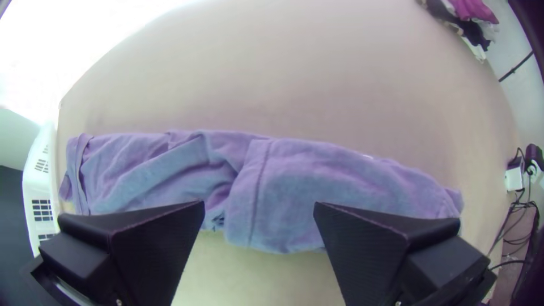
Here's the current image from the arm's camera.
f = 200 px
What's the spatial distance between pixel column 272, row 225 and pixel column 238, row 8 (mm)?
332 mm
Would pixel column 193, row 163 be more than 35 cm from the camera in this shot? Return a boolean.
false
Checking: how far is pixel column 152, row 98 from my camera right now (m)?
0.242 m
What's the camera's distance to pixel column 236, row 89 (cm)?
22.9 cm
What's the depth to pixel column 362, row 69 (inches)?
8.6 in
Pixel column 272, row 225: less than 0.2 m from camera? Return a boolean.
true
